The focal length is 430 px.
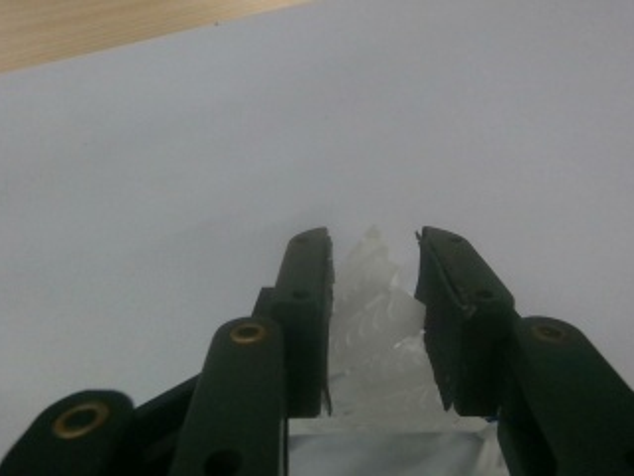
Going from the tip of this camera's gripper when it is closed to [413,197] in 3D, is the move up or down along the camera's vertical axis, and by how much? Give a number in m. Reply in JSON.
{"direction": "up", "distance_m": 0.025}

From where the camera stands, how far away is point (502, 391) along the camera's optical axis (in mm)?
72

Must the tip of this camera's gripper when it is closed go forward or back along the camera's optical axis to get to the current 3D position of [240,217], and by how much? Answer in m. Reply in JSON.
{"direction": "forward", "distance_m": 0.063}

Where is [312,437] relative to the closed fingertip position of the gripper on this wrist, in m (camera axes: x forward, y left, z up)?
(0.017, 0.015, -0.053)

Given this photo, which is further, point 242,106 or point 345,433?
point 242,106

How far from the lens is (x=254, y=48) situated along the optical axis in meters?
0.21

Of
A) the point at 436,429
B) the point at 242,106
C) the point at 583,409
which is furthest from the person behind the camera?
the point at 242,106

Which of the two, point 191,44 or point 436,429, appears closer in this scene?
point 436,429

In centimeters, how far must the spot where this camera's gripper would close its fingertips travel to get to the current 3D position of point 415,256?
6.2

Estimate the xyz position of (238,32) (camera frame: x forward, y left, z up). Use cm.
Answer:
(21.8, 3.9, 10.4)

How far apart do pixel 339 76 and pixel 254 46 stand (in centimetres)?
4.6

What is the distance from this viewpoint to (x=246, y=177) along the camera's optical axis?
184 millimetres

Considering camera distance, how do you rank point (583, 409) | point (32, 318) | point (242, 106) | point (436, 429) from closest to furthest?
point (583, 409)
point (436, 429)
point (32, 318)
point (242, 106)

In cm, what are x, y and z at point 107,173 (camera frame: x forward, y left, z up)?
(18.4, 8.8, 2.7)

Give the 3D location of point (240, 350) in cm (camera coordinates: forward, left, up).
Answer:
(6.9, 1.2, -1.8)

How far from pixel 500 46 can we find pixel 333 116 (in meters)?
0.10

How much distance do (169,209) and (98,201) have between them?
0.097 ft

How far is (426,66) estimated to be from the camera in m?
0.21

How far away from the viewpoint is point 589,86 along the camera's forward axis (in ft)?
0.68

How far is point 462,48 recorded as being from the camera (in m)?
0.22

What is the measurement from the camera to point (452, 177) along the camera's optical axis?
18.5 cm

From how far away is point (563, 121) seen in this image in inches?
7.79

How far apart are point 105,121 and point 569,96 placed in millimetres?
219

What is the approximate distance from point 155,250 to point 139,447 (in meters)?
0.12

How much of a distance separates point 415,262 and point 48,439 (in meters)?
0.14

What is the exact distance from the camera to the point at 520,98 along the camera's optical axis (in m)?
0.20

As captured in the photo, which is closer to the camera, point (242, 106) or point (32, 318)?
point (32, 318)
